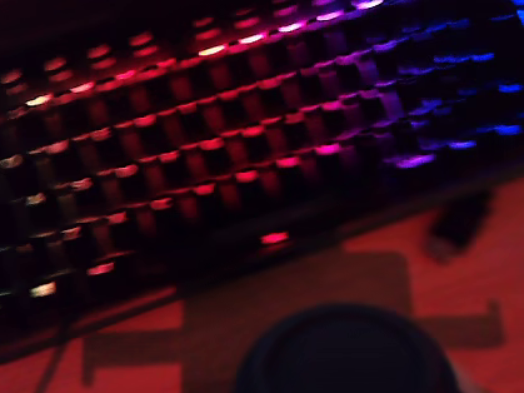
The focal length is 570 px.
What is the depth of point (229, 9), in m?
0.267
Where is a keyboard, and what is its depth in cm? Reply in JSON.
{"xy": [114, 168], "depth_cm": 24.3}
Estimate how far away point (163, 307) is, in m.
0.259
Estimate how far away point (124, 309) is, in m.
0.238
